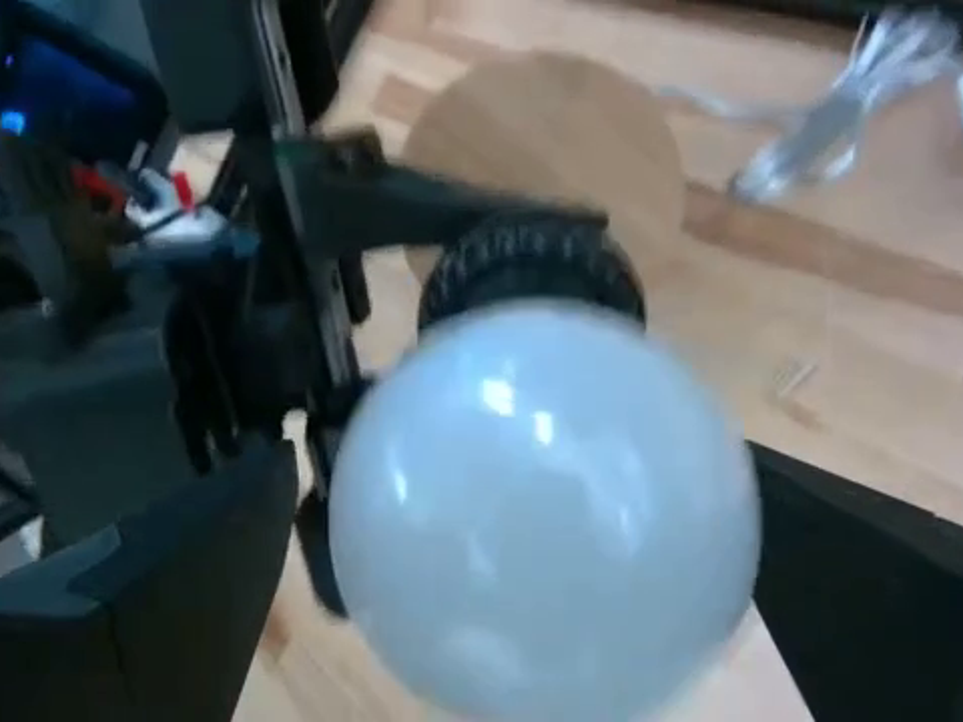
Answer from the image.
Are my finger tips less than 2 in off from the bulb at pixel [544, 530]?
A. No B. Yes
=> B. Yes
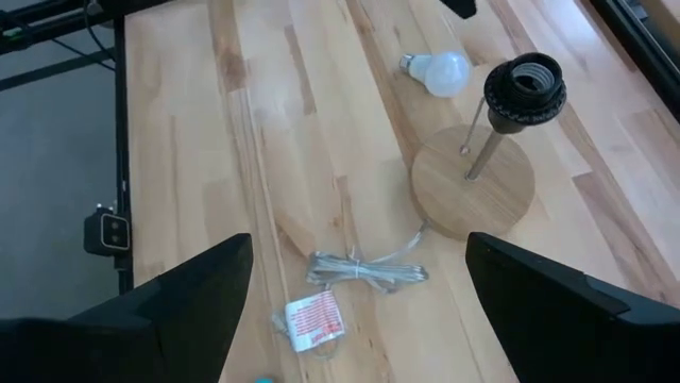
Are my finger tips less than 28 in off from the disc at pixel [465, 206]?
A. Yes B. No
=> A. Yes
